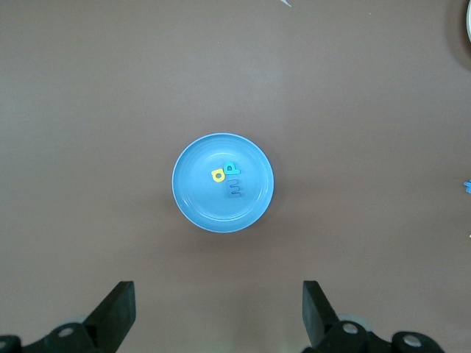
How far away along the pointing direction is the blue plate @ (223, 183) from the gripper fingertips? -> 40.8 centimetres
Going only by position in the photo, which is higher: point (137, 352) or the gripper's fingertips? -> the gripper's fingertips
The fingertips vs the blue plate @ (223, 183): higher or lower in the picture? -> lower
